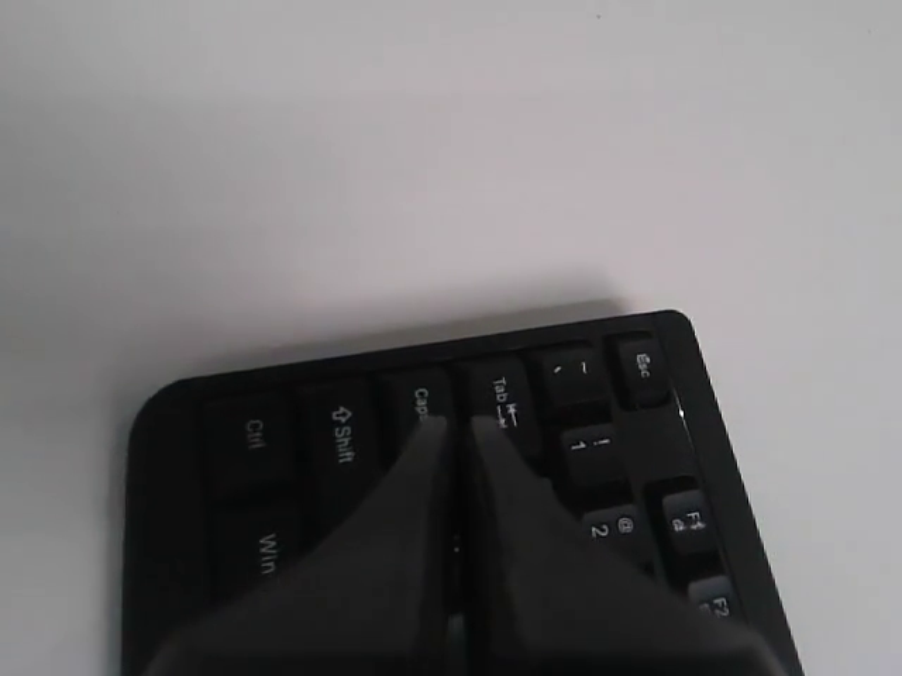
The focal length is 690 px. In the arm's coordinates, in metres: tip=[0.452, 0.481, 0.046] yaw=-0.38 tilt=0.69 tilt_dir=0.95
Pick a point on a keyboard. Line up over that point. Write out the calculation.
Keyboard: pixel (251, 464)
Going straight down, the gripper lands at: (408, 512)
Offset right in the picture ≈ -0.037 m
Offset up in the picture ≈ 0.009 m
Picture right, in the arm's axes = (cos(yaw), sin(yaw)) = (cos(-0.38), sin(-0.38)) = (0.929, -0.371)
Picture up, in the arm's axes = (-sin(yaw), cos(yaw)) = (0.371, 0.929)
Move = offset right · picture right + offset up · picture up = -0.037 · (0.929, -0.371) + 0.009 · (0.371, 0.929) = (-0.031, 0.022) m
Goal = tip + move = (0.452, 0.481) + (-0.031, 0.022) = (0.421, 0.503) m
Length of the move = √((-0.031)² + 0.022²) = 0.038 m
Already lined up (within 0.02 m)? 0.038 ≥ 0.02, so no
